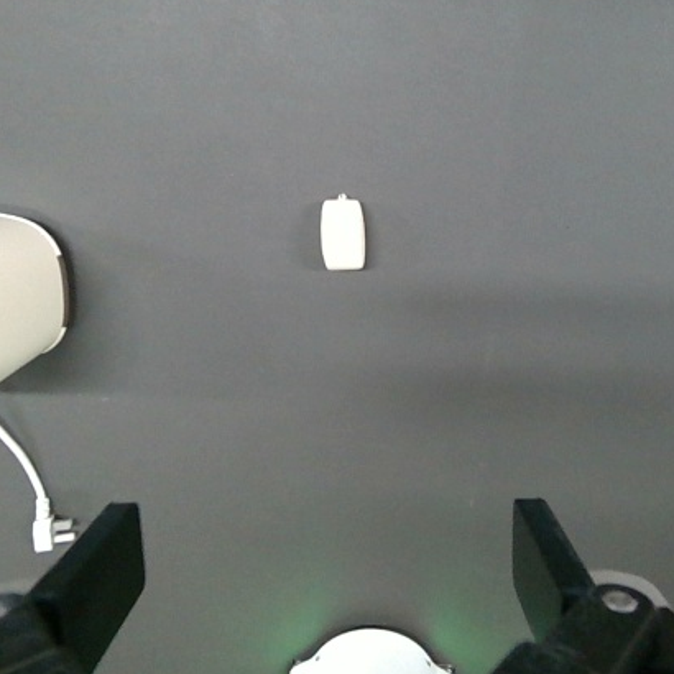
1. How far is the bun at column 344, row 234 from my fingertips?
It's 419 millimeters.
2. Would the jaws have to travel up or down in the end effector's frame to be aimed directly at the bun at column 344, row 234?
Shift up.
